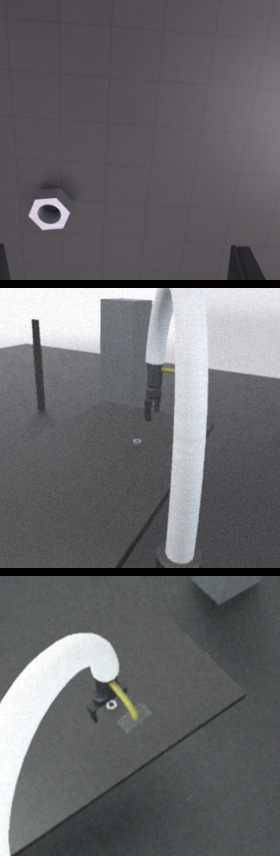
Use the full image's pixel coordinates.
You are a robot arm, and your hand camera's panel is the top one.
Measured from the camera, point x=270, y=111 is 0.253 meters away.
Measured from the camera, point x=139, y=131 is 0.261 meters away.
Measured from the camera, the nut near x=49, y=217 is 0.284 meters away.
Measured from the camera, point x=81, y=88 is 0.249 meters away.
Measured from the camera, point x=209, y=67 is 0.242 meters away.
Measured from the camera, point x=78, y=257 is 0.307 meters away.
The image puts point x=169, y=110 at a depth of 0.254 meters.
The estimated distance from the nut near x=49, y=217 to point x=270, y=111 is 0.172 meters.
